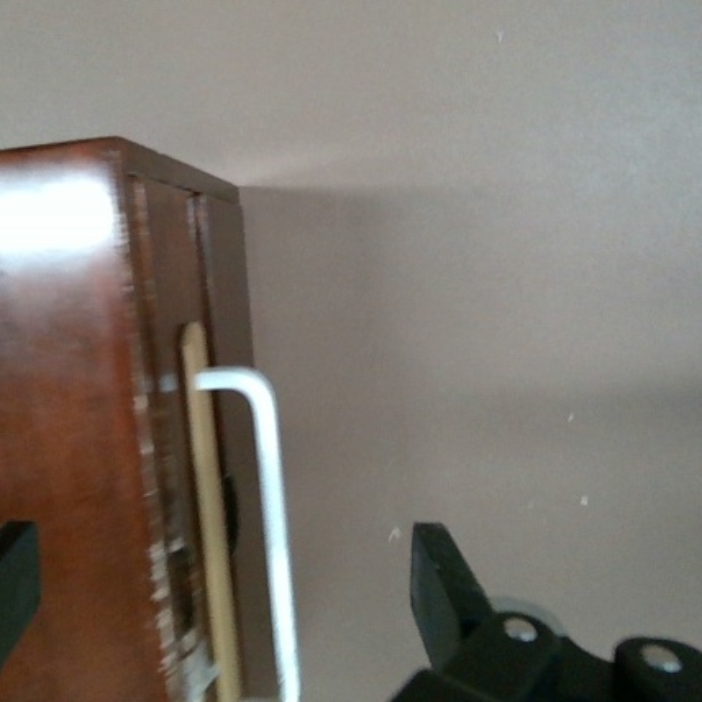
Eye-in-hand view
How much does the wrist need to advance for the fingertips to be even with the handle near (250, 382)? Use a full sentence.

The forward distance from the fingertips along the approach axis to the handle near (250, 382) is 4.0 inches.

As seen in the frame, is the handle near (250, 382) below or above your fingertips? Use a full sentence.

The handle near (250, 382) appears above the fingertips in the frame.

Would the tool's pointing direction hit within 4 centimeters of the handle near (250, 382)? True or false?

true

